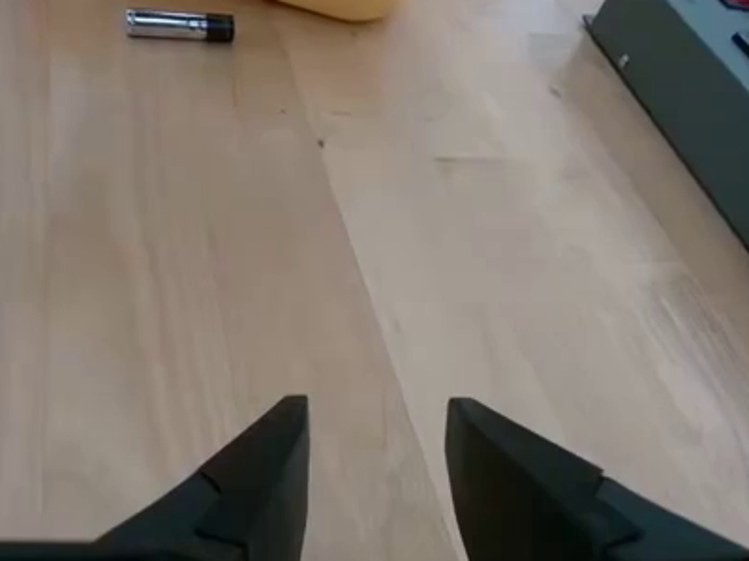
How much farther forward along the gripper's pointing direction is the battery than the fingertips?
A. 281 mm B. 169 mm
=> B
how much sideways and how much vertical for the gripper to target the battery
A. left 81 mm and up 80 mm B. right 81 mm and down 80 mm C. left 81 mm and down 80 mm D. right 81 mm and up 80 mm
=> A
